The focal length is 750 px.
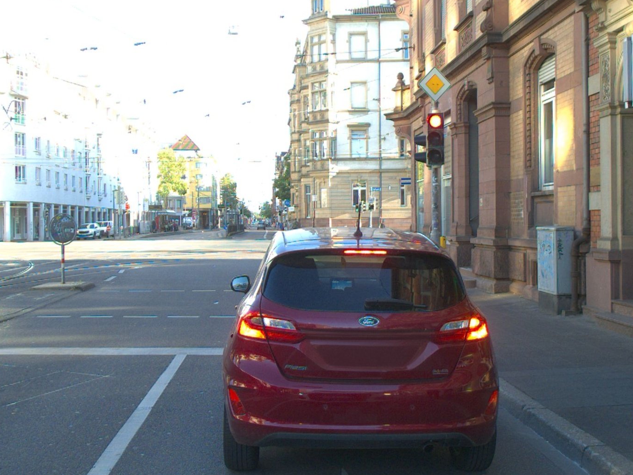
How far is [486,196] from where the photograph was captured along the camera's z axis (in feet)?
49.9

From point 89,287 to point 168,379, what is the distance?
9984mm

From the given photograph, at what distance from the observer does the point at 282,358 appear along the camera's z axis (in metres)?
4.23

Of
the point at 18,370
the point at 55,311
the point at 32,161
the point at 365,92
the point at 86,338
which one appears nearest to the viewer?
the point at 18,370

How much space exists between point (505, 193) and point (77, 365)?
926cm

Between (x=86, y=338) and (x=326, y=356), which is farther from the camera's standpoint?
(x=86, y=338)

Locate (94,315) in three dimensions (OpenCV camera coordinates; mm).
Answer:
(-3607, 1211, 12214)

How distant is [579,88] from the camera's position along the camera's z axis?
37.1 feet

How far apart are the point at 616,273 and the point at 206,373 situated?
579 centimetres

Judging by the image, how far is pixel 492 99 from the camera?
48.2 feet

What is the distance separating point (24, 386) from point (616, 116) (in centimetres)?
801

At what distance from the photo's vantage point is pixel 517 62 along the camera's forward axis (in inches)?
557

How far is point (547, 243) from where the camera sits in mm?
11679

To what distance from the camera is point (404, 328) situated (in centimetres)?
420

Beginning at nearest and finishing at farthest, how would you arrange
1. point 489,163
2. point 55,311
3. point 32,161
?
point 55,311
point 489,163
point 32,161

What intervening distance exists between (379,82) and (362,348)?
5962 cm

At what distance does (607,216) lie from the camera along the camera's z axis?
34.0ft

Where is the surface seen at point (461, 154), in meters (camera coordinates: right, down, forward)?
(3.37, -1.84, 17.39)

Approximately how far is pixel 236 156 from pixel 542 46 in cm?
3125

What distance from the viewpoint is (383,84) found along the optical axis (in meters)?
62.2

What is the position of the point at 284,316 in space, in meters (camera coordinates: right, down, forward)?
(-0.18, 0.42, 4.20)

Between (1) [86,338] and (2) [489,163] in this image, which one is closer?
(1) [86,338]

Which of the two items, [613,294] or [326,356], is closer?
[326,356]
